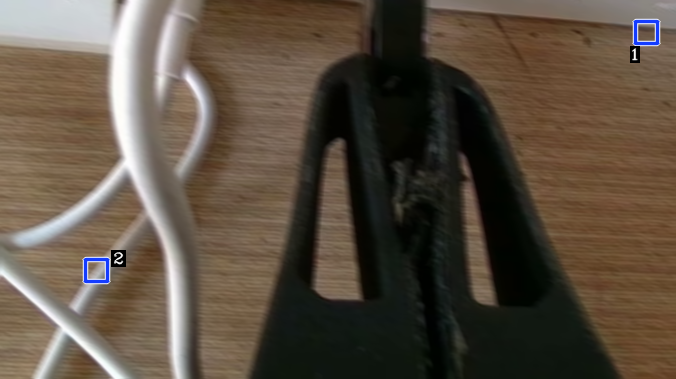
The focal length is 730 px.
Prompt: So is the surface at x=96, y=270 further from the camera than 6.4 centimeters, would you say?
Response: Yes

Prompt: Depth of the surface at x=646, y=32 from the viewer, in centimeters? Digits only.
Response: 16.6

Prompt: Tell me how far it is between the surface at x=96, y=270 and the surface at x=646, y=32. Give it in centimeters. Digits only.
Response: 13.0

